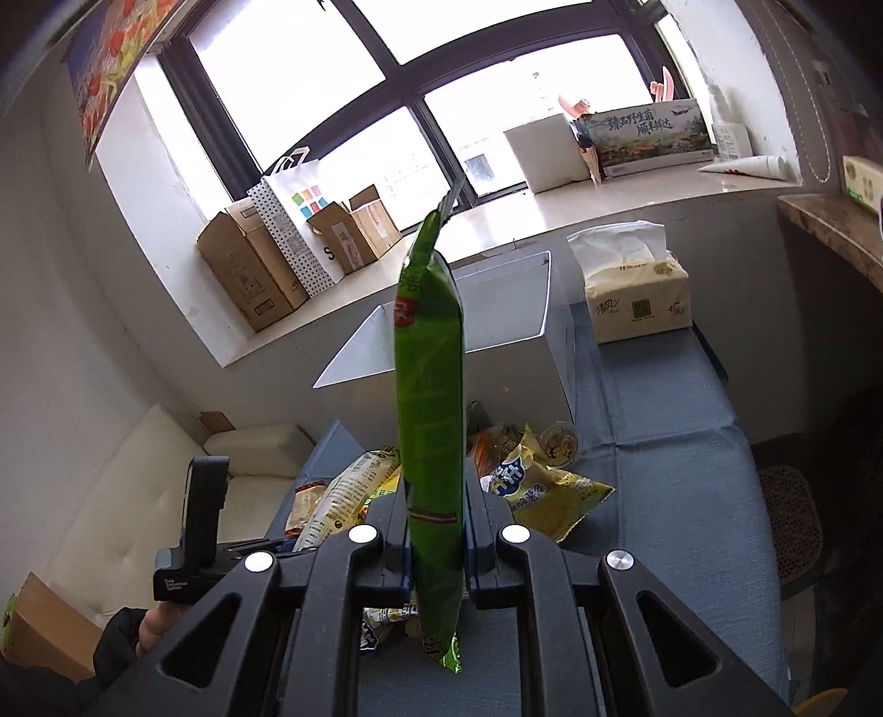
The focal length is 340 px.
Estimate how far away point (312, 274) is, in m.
0.932
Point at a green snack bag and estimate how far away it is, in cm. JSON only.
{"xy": [431, 418], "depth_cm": 6.6}
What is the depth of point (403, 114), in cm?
81.7
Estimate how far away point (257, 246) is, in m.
0.823
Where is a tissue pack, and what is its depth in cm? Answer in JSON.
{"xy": [634, 287], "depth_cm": 33.5}
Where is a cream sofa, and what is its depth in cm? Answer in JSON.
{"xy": [165, 486], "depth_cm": 95.3}
